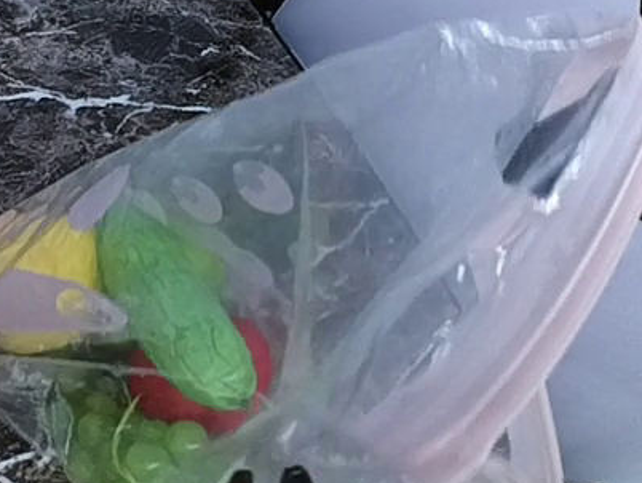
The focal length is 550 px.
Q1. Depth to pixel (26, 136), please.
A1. 13.2 inches

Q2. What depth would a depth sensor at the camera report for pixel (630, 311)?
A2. 19.4 inches

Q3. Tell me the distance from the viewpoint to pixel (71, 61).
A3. 15.4 inches

